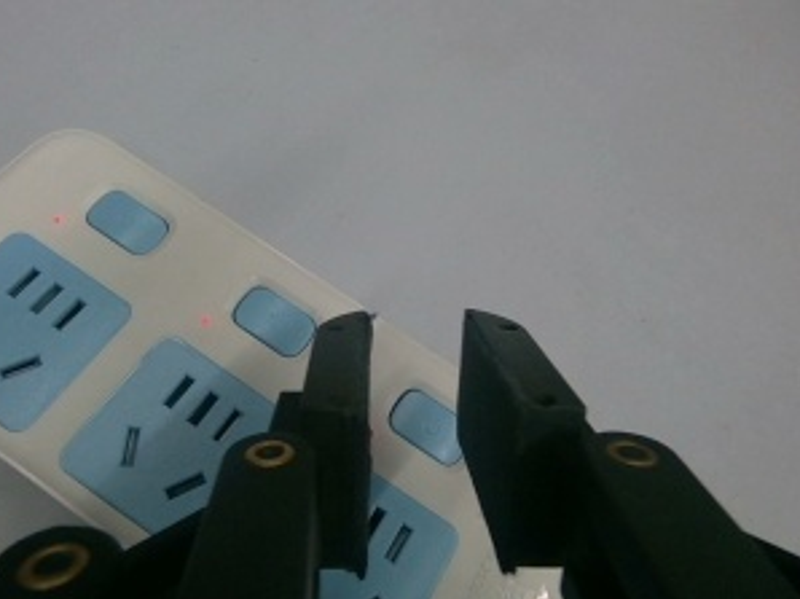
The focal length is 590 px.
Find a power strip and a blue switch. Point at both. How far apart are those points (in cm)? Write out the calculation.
Power strip: at (87, 315), depth ≈ 12.5 cm
Blue switch: at (119, 216), depth ≈ 13.6 cm
Difference in the image plane ≈ 2.4 cm
Depth difference = 13.6 - 12.5 = 1.1 cm
Distance = √(difference in the image plane² + depth difference²) = √(2.4² + 1.1²) = 2.6 cm
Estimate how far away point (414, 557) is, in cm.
12.0
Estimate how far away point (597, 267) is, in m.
0.189
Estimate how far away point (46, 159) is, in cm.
13.8
